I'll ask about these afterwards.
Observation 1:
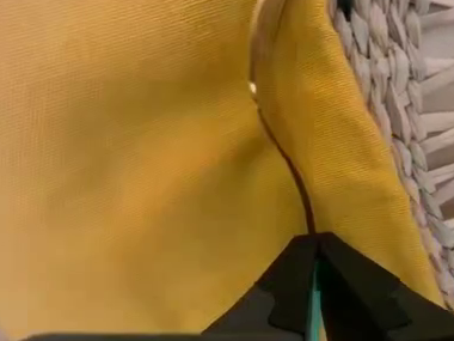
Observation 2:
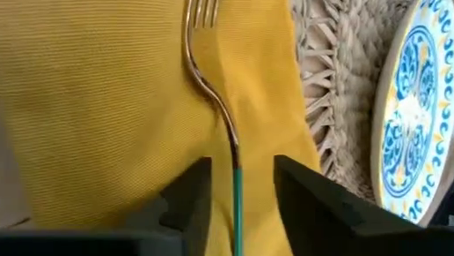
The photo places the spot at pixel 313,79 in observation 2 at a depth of 16.4 centimetres.
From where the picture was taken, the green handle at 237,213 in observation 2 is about 11.9 centimetres away.
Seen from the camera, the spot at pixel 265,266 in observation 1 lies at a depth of 11.7 centimetres.
